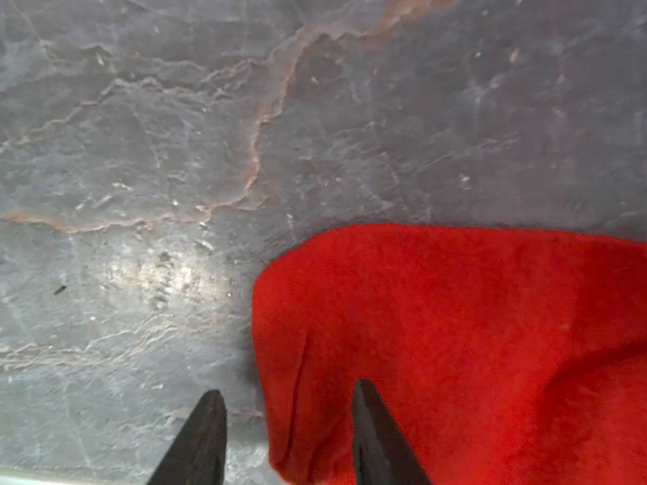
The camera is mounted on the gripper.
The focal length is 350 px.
the soft red snowflake sock at [577, 367] L/R	right
the soft red snowflake sock at [577, 367] distance from viewpoint	9.9 cm
gripper line to the soft red snowflake sock at [577, 367], vertical (wrist cam)	0.9 cm up
